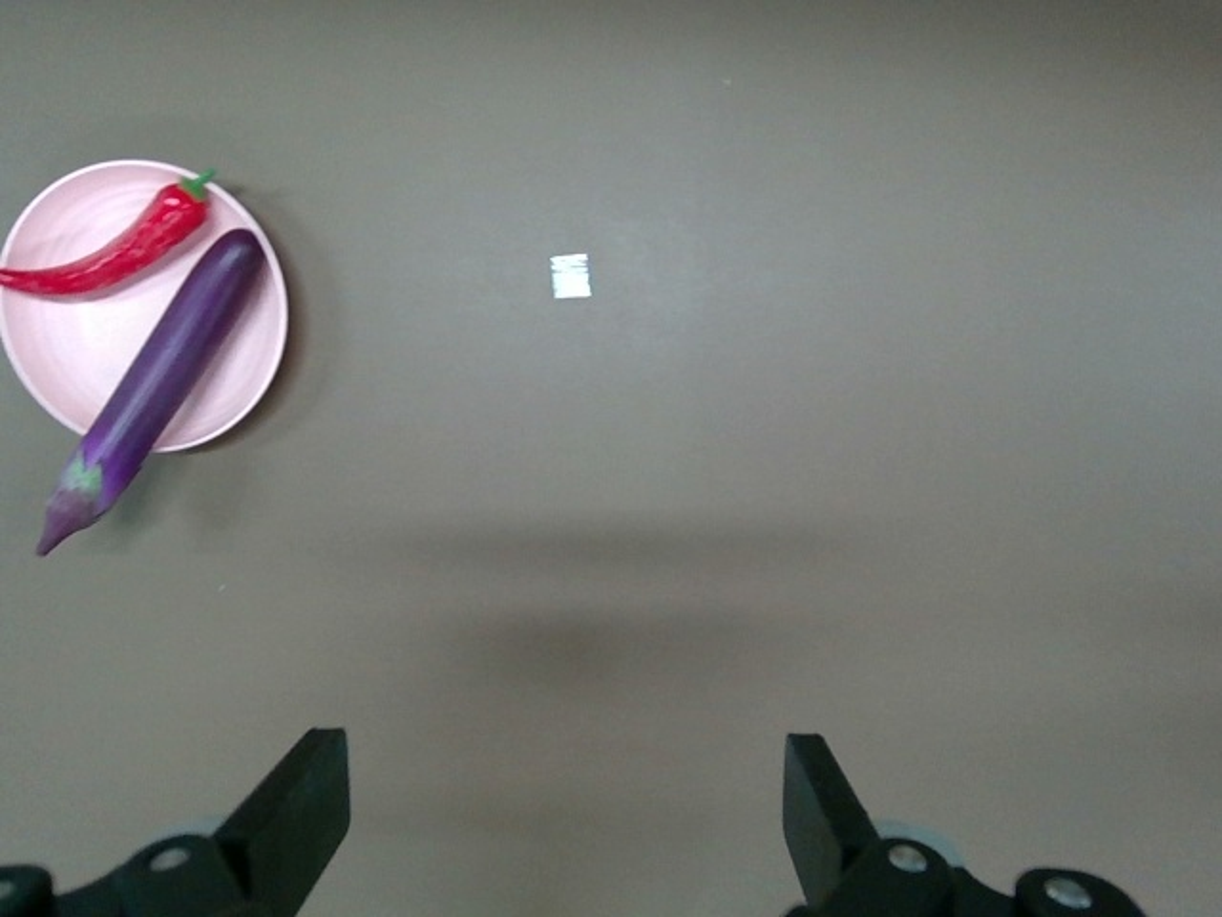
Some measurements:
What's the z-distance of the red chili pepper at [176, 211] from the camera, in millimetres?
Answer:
It's roughly 494 millimetres from the lens.
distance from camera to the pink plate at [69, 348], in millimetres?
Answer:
About 533 millimetres from the camera.
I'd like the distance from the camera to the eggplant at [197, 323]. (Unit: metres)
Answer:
Its depth is about 0.50 metres.
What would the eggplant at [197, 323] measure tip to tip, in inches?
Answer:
Around 10 inches, longest side.
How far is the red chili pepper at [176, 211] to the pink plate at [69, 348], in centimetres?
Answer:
I'd say 14 centimetres.
